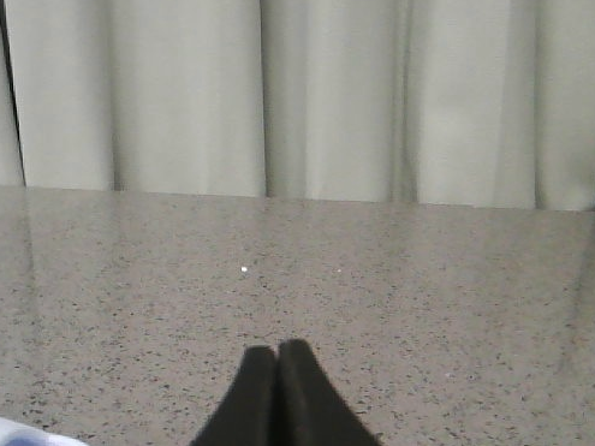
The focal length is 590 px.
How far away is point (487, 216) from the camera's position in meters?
0.602

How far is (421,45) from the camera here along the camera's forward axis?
598 millimetres

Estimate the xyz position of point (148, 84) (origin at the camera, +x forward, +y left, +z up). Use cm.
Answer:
(60.9, 15.5, 14.4)

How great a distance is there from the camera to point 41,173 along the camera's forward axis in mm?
631

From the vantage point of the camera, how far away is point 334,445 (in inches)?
3.04

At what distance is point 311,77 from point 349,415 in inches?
21.56

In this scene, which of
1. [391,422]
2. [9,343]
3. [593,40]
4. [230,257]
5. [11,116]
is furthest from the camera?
[11,116]

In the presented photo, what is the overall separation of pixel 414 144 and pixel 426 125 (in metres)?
0.024

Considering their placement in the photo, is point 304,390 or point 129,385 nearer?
point 304,390

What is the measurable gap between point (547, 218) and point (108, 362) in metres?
0.464

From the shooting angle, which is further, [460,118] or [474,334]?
[460,118]

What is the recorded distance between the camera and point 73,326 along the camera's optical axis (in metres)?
0.352

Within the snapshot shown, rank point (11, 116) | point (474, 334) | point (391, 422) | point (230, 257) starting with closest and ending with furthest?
point (391, 422) → point (474, 334) → point (230, 257) → point (11, 116)

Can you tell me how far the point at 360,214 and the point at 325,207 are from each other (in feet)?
0.135

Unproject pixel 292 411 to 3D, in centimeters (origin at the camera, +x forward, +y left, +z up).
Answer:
(8.7, 0.1, -2.8)

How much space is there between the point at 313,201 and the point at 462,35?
220 millimetres

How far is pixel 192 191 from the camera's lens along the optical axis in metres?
0.641

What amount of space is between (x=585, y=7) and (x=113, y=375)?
53.6 cm

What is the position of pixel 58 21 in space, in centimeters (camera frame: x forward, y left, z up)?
(58.0, 23.7, 20.0)

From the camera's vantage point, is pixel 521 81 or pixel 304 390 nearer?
pixel 304 390

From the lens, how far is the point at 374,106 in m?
0.610

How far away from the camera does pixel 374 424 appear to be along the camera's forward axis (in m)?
0.277

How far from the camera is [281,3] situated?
0.591 metres
